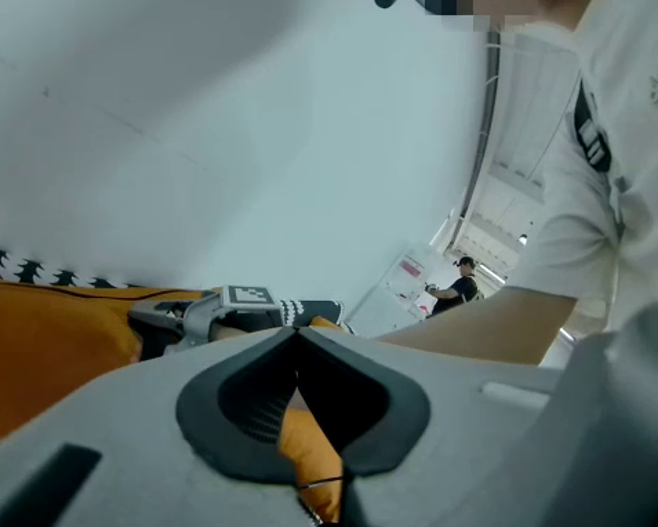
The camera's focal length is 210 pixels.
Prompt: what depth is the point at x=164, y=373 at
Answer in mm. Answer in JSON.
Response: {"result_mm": 60}

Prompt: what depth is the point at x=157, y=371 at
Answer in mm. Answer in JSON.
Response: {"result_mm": 59}

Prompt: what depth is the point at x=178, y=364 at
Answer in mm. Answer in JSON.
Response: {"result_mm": 66}

